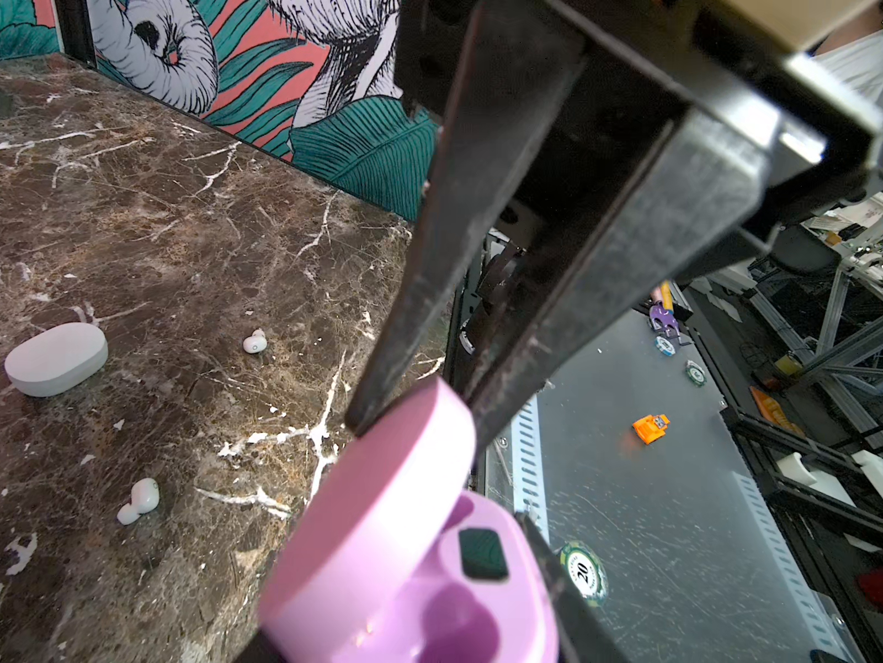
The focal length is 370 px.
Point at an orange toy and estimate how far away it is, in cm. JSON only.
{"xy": [651, 427], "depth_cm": 51.2}
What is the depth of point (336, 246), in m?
0.539
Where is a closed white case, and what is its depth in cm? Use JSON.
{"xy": [57, 358], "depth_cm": 28.0}
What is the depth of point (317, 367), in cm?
39.2
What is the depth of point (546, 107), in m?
0.064
